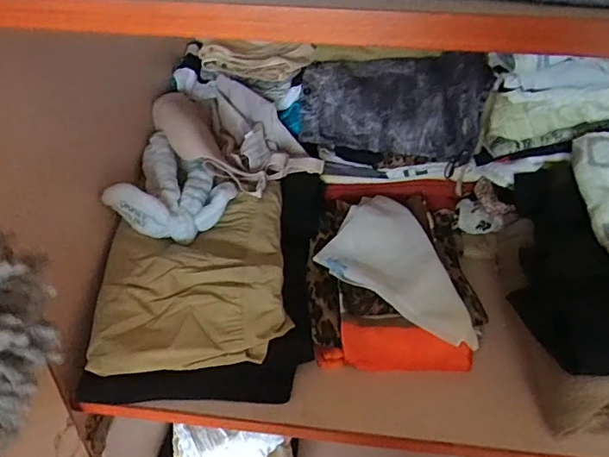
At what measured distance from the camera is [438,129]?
77.8 cm

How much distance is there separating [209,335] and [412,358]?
248mm

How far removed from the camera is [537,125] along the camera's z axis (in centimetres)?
73.5

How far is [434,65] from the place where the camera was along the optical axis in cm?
84.4

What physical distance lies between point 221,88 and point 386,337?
46.7 centimetres

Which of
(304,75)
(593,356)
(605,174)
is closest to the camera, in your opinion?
(593,356)

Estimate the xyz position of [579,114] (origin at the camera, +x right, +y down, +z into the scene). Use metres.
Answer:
(0.386, -0.161, 0.715)

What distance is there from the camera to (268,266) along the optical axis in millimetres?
609

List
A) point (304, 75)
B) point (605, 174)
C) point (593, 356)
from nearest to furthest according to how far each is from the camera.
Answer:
point (593, 356)
point (605, 174)
point (304, 75)

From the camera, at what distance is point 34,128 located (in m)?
0.479

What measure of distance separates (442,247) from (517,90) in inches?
9.73

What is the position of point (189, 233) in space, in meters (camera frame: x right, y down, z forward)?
(-0.149, 0.006, 0.657)

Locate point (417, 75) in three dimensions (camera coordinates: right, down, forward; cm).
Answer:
(18.5, -25.0, 83.0)

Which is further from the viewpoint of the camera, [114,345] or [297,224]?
[297,224]

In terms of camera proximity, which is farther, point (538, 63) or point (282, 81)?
point (282, 81)

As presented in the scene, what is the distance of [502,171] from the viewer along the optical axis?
77.2 cm

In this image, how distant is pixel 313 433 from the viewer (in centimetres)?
56.9

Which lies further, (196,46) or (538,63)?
(196,46)

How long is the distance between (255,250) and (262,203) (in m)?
0.093

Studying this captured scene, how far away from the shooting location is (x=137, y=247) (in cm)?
62.4

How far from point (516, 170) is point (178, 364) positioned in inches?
22.13

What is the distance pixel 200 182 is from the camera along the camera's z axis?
702 millimetres

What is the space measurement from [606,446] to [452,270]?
27.6 cm
